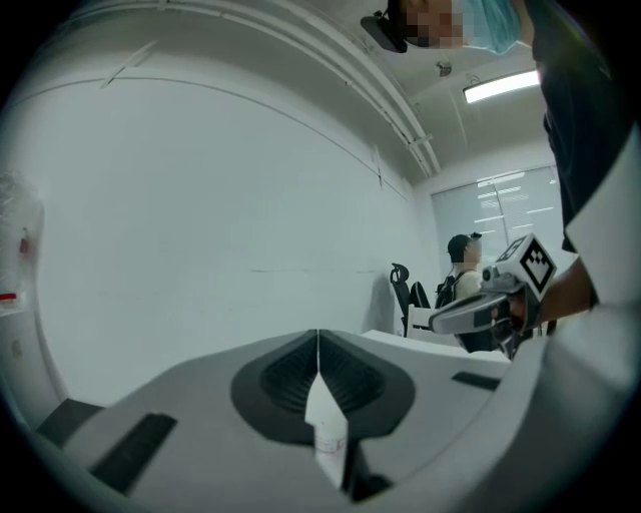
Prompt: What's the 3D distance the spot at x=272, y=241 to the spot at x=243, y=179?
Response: 0.344 m

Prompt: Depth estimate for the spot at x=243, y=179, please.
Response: 0.651 m

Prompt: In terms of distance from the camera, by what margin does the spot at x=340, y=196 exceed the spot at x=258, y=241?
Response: 0.413 m

